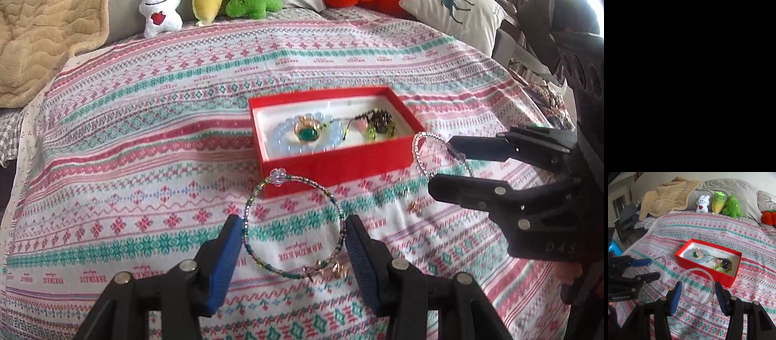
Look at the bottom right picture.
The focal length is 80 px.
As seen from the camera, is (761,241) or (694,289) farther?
(761,241)

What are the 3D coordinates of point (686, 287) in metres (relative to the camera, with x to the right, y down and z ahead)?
(-0.016, 0.087, 0.206)

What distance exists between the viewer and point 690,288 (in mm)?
202

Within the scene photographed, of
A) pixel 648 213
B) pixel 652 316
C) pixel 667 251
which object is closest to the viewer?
pixel 652 316

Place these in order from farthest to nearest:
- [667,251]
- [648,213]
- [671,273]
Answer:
1. [648,213]
2. [667,251]
3. [671,273]

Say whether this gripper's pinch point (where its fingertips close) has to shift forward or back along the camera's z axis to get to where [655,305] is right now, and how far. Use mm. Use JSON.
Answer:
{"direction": "back", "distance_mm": 62}

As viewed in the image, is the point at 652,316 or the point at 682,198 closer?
the point at 652,316

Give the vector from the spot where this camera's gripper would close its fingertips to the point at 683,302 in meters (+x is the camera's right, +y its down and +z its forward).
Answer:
(-0.034, 0.069, 0.051)

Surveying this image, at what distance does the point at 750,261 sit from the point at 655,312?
28.9 centimetres

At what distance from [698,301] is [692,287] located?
0.04 m

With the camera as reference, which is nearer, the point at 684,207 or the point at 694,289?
the point at 694,289

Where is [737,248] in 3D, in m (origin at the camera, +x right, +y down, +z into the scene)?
(0.176, -0.032, 0.272)

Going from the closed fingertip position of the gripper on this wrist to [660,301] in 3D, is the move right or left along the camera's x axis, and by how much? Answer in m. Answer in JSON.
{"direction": "left", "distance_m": 0.046}

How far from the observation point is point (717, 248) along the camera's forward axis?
239 mm

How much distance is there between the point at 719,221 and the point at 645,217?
1.04 m

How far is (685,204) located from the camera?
0.69 m

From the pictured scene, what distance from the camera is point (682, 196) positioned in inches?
26.71

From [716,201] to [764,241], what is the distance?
1.531 feet

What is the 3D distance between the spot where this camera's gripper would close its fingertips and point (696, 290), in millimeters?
82

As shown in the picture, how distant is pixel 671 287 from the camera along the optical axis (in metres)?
0.21

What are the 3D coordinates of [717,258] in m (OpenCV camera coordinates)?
(0.072, 0.007, 0.220)

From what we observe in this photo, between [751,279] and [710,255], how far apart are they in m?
0.15

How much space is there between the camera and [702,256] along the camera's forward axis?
0.757 ft

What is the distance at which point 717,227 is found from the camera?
0.39 meters

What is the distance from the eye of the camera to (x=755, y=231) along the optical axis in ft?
1.01

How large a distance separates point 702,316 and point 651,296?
6.00 inches

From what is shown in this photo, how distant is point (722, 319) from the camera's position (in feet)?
0.42
